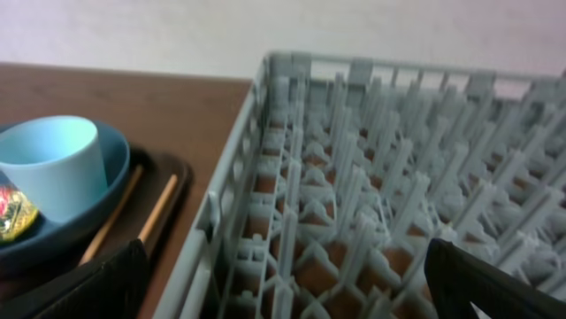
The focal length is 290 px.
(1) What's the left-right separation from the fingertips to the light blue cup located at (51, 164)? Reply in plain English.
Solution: Laterally, the light blue cup located at (51, 164) lies away from the gripper tips by 18.2 cm left.
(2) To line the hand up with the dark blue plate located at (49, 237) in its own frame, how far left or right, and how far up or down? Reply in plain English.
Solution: To center the dark blue plate located at (49, 237) on the tool axis, the gripper moves 18.1 cm left and 7.8 cm down.
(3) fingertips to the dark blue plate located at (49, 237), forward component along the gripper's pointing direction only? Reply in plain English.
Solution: Along where the gripper points, the separation between its tips and the dark blue plate located at (49, 237) is 10.3 cm.
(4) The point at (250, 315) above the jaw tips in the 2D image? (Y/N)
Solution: N.
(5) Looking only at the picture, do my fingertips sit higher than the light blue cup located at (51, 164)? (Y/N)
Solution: N.
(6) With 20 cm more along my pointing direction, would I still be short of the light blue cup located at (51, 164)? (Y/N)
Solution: N.
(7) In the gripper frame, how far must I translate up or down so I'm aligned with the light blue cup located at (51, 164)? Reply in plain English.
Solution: The gripper's vertical error to the light blue cup located at (51, 164), expressed in its own frame, is 2.7 cm down.
